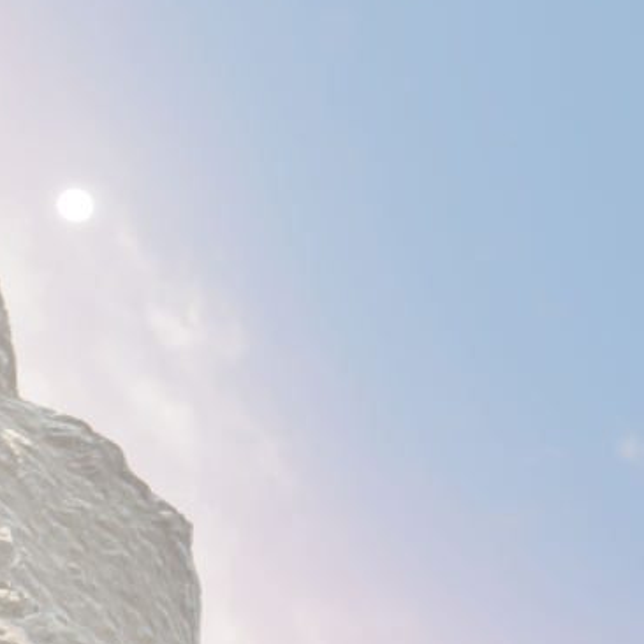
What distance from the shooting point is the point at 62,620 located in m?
68.3

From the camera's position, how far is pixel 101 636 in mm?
77240

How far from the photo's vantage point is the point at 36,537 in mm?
80113

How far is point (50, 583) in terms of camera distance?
74.7 meters

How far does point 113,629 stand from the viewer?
82.8 m

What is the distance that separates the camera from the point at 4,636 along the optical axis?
54.9 metres
